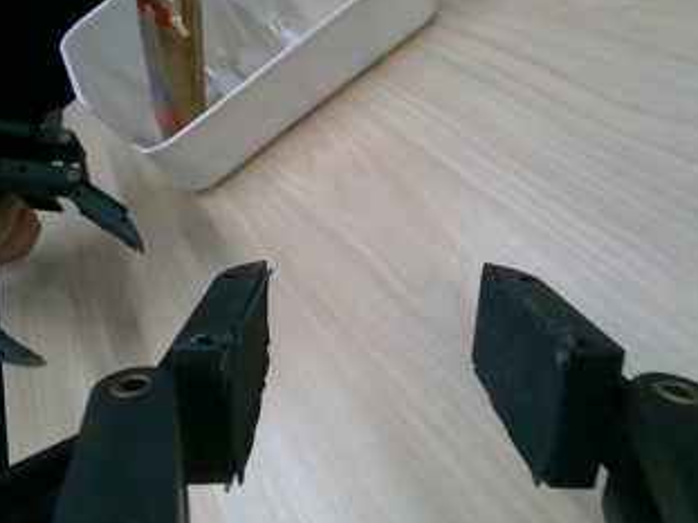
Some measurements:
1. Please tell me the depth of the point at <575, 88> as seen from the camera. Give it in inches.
10
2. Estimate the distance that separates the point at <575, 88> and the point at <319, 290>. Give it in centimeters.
17
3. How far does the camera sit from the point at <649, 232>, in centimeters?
20
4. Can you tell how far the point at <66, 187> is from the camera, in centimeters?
24
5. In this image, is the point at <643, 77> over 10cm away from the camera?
yes
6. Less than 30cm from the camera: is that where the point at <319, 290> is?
yes
